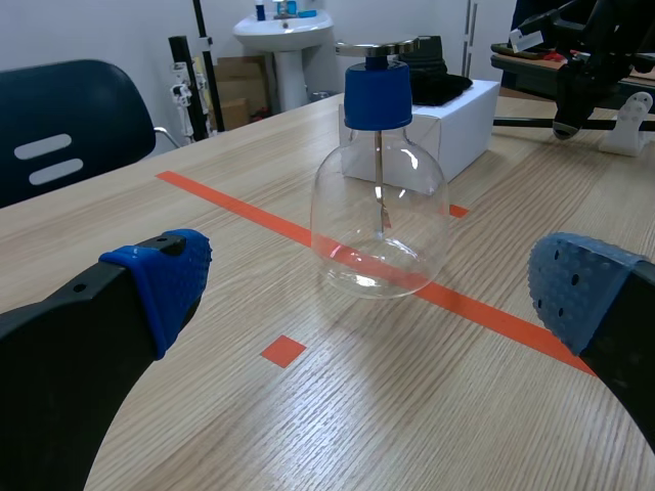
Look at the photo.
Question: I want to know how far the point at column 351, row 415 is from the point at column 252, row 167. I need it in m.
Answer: Somewhere around 0.356 m.

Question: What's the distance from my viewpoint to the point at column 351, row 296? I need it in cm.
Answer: Approximately 28.0 cm.

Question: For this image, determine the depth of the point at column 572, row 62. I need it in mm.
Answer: I'd estimate 429 mm.

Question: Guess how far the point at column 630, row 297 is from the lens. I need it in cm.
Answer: That's 7.6 cm.

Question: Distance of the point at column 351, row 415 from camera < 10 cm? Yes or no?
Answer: no

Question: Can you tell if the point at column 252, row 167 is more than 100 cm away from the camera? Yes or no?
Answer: no

